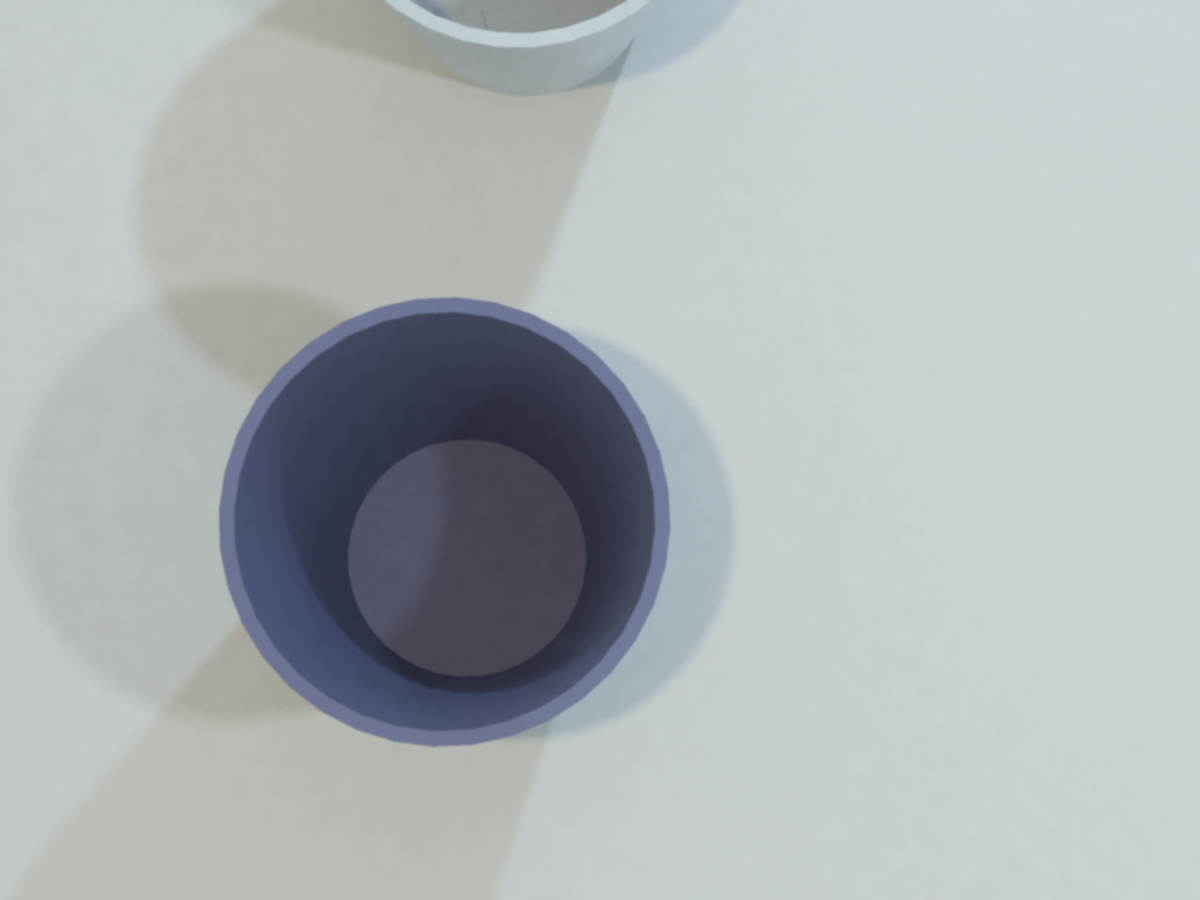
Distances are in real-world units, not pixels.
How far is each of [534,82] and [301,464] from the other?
0.362ft

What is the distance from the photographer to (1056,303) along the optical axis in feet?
1.82

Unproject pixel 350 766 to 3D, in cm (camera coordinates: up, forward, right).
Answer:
(-7.4, 54.1, -5.8)

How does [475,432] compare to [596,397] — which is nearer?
[596,397]

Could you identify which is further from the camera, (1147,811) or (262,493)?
(1147,811)

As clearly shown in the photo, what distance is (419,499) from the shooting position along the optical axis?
0.55 meters

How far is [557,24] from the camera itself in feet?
1.84

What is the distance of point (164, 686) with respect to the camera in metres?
0.54

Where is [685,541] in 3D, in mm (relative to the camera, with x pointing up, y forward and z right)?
(-22, 548, 20)

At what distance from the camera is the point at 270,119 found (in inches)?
22.05

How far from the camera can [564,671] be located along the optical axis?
0.48 metres

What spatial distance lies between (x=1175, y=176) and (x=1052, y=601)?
4.23 inches

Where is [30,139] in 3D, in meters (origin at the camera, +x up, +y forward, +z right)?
(0.075, 0.559, -0.137)

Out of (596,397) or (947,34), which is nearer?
(596,397)

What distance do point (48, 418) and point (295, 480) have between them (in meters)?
0.09

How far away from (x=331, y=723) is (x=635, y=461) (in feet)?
0.40

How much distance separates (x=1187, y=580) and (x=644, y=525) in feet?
0.51

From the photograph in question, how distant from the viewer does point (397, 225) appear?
1.828 feet

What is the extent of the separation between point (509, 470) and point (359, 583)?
0.144 ft

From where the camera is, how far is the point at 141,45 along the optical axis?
1.844 ft

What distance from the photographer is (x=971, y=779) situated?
542 mm
